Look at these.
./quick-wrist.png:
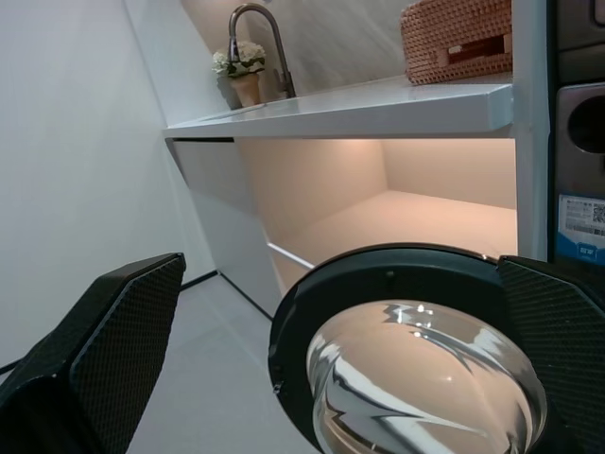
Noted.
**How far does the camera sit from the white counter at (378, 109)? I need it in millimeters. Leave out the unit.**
483

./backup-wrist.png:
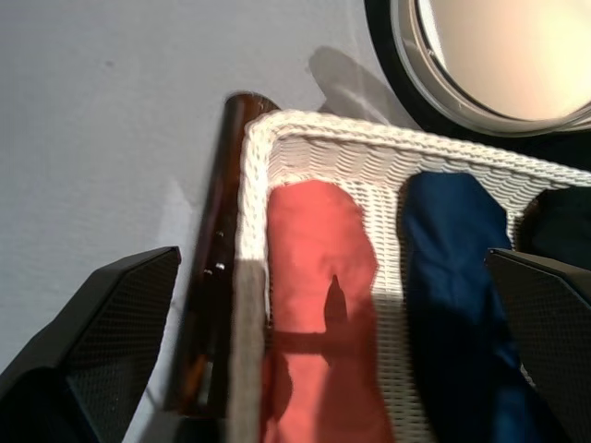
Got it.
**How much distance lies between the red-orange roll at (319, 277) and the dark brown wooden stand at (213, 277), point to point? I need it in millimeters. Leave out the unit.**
87

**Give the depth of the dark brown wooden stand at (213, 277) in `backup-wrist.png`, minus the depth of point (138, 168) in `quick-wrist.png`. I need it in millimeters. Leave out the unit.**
-1303

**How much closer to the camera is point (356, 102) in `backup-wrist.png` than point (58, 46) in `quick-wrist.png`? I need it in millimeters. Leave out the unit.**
588

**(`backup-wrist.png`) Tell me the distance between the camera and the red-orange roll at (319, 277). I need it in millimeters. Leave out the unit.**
258

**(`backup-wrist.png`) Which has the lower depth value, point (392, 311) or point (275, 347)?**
point (275, 347)

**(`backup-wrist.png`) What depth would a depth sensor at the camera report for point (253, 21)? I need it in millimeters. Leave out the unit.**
804

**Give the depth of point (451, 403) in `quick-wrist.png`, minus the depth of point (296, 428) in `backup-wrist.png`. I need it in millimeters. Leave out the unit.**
170

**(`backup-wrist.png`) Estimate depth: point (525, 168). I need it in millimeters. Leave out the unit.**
333

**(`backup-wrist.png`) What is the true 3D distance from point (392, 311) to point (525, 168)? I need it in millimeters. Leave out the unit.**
181

